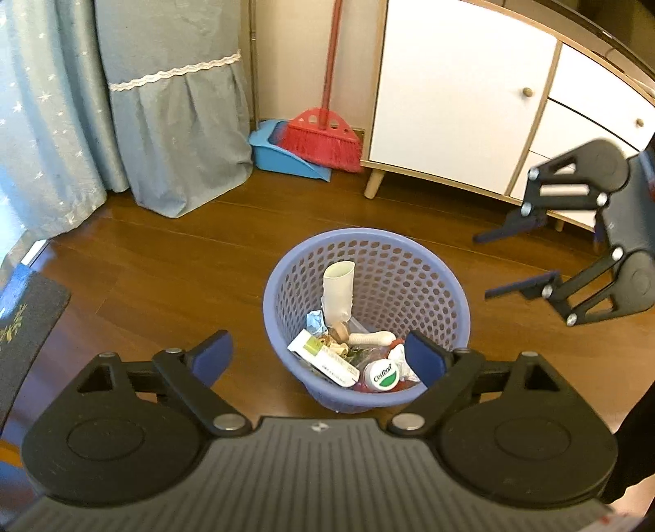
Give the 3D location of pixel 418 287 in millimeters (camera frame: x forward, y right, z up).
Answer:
(420, 131, -32)

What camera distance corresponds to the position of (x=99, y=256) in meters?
0.617

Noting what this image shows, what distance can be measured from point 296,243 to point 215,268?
188 mm

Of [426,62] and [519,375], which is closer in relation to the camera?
[519,375]

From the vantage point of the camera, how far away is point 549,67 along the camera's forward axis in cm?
40.6

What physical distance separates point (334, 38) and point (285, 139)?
1.188 feet

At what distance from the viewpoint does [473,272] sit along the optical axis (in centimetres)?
65.0

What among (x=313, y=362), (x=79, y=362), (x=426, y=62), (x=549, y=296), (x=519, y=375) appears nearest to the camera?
(x=519, y=375)

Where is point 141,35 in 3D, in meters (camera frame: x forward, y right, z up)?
(0.421, -0.398, 0.495)

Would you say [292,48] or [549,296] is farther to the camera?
[292,48]

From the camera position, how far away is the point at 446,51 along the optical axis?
0.470m

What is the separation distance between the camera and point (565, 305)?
16.2cm

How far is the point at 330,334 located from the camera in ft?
1.463

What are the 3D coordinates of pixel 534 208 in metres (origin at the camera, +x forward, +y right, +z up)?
(0.181, 0.151, 0.041)

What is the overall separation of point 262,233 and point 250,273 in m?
0.127

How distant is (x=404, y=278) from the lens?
43.2 cm

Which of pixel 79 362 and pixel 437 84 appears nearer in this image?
pixel 79 362

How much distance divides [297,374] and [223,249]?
0.461m

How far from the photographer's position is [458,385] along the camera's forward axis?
74 millimetres

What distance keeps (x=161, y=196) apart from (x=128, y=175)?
13.1cm

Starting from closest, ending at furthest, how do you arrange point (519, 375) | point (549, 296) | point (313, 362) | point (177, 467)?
point (177, 467) → point (519, 375) → point (549, 296) → point (313, 362)

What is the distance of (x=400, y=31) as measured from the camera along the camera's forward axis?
0.461m

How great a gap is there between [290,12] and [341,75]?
28.4 cm
